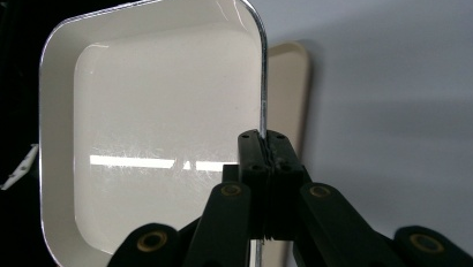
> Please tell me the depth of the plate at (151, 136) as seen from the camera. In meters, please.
That's 0.177 m.
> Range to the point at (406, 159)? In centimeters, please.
16.8 cm or so.
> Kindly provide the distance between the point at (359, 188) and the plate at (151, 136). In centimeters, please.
Best guess: 15.7 cm.
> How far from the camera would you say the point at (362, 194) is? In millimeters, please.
Close to 184 mm.
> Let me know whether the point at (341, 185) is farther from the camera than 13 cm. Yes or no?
yes
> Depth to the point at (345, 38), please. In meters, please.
I'd estimate 0.219 m.
